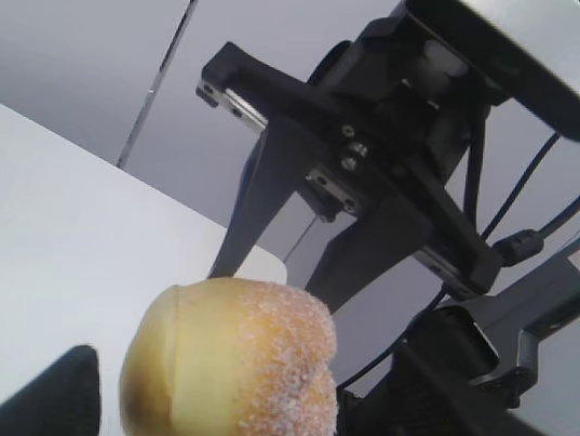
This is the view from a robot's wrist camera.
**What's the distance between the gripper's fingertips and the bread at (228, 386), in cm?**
1.5cm.

